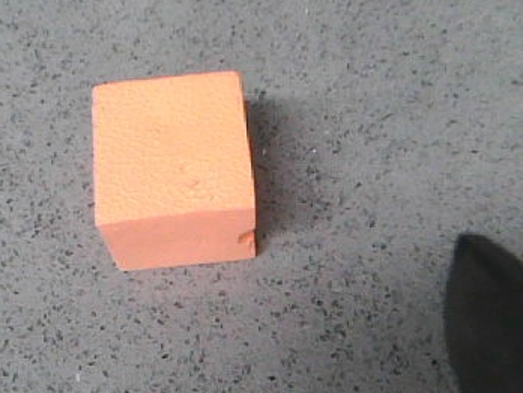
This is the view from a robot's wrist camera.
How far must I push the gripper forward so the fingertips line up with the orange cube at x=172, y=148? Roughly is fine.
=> 16 centimeters
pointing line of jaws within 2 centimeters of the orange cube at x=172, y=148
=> No
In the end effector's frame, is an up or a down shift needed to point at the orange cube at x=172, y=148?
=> Down
